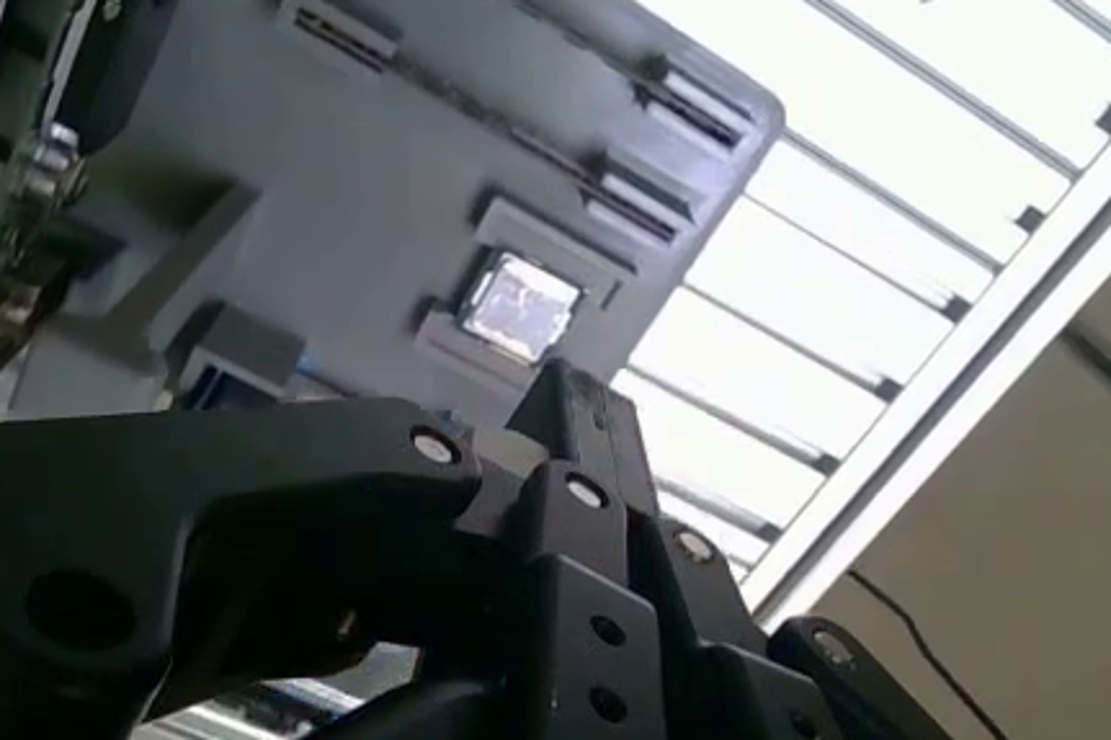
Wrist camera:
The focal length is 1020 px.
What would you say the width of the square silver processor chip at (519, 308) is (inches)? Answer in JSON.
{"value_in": 1.4}
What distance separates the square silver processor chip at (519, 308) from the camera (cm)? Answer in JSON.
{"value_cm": 35.9}
